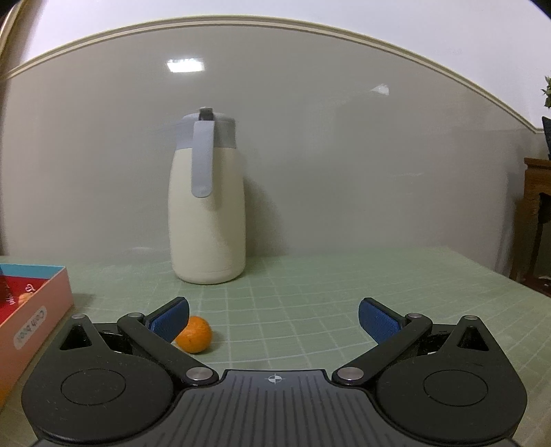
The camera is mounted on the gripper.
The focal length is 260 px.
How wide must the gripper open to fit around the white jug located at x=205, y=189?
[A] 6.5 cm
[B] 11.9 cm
B
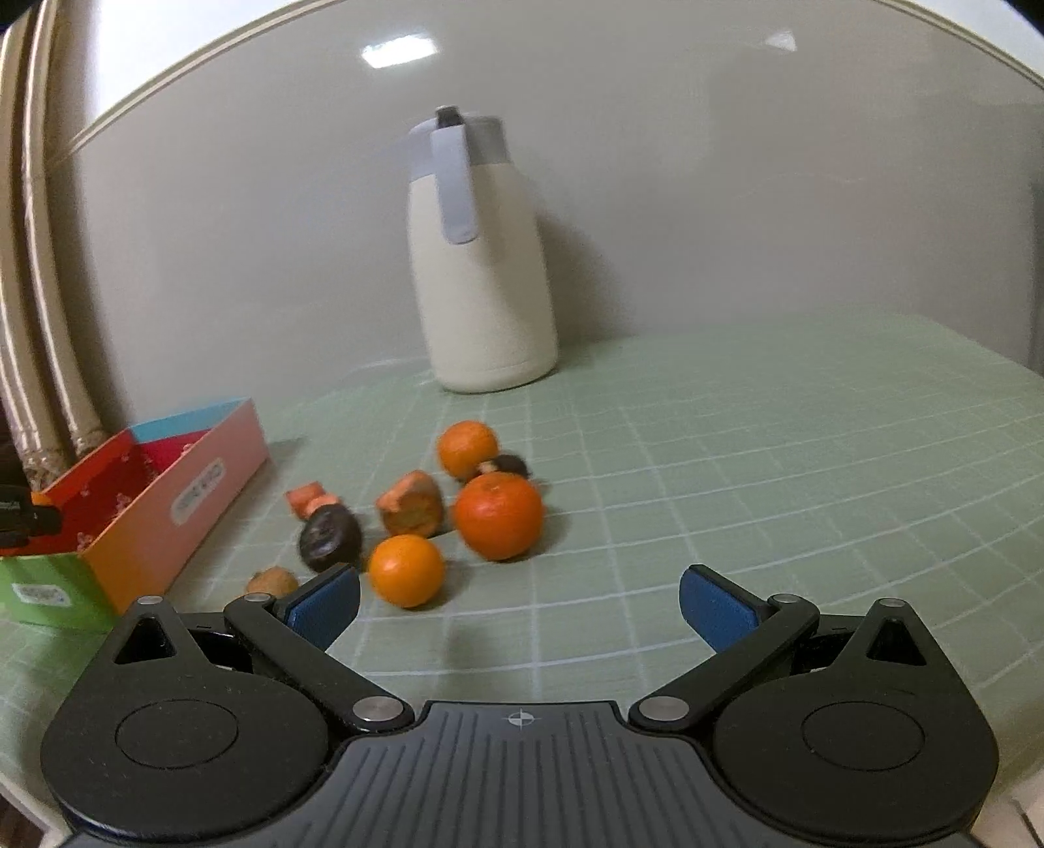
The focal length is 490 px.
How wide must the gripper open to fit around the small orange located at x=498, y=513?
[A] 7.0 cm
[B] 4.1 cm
B
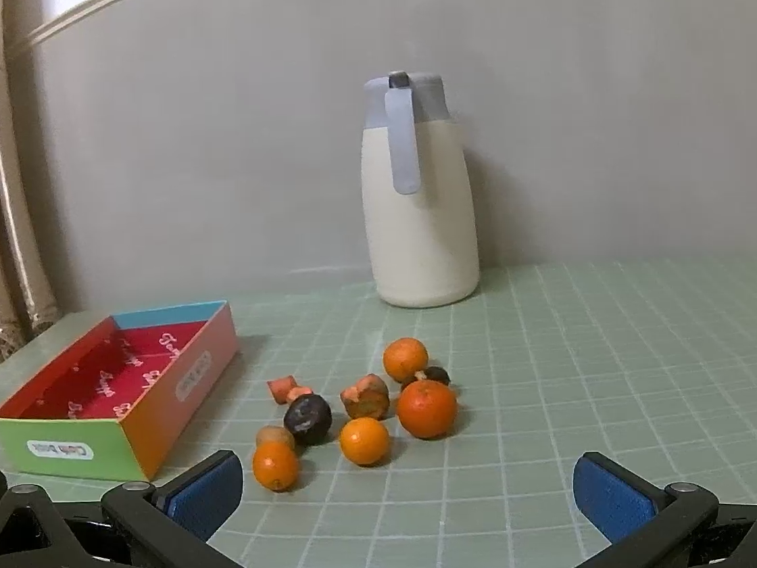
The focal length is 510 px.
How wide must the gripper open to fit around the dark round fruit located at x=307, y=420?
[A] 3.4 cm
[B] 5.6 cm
A
